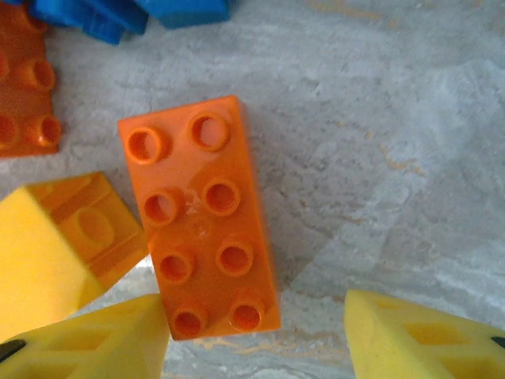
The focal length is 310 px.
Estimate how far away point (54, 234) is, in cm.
7.1
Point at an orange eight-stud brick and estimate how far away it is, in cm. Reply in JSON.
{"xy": [201, 217], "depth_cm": 7.9}
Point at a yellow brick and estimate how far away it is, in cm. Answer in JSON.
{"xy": [63, 245], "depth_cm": 7.1}
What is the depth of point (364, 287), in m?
0.10
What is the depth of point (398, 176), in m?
0.09
